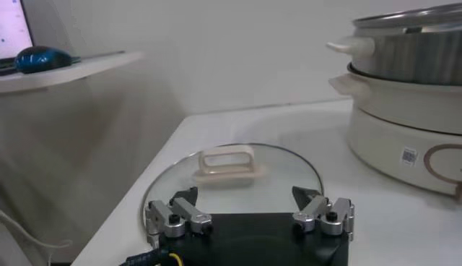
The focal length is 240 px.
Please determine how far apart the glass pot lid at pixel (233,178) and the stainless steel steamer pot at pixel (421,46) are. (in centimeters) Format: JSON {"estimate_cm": 28.1}
